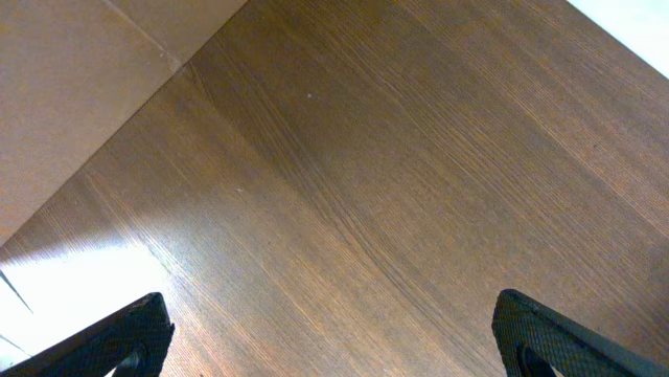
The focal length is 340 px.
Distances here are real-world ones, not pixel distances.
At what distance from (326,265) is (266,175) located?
143 millimetres

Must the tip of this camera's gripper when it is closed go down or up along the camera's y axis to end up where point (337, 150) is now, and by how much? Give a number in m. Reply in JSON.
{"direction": "up", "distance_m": 0.085}

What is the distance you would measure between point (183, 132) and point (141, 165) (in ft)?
0.251

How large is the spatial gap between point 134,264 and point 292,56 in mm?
360

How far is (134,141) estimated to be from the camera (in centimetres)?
48.3

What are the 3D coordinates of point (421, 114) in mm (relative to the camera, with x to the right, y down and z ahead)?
(112, -97, 442)

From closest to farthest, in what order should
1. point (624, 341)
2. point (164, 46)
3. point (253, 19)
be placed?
point (624, 341) < point (164, 46) < point (253, 19)

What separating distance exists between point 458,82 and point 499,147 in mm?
99

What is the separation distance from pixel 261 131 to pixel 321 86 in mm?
102

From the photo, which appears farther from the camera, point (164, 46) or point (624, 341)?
point (164, 46)

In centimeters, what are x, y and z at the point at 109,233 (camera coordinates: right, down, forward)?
(-31.8, 6.1, 47.2)

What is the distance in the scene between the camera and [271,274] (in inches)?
17.34

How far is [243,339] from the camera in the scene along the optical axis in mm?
436

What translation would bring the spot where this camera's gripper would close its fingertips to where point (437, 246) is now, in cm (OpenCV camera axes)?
(12.7, 3.7, 32.6)

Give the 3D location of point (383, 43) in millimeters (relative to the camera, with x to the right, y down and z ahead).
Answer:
(64, -198, 459)

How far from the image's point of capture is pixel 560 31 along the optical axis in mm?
434

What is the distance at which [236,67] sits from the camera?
478mm

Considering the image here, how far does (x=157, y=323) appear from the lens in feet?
0.291

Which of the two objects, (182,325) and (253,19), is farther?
(253,19)

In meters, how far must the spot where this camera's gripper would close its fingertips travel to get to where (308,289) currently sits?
0.352

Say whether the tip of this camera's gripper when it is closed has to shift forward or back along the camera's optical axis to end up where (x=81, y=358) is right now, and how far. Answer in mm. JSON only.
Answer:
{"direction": "back", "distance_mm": 32}

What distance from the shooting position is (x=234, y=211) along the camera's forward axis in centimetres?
45.5

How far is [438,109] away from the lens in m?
0.440

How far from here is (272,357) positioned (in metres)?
0.429

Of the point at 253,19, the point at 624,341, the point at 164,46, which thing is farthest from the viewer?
the point at 253,19

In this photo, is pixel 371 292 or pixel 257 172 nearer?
pixel 371 292

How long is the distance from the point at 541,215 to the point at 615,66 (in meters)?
0.211
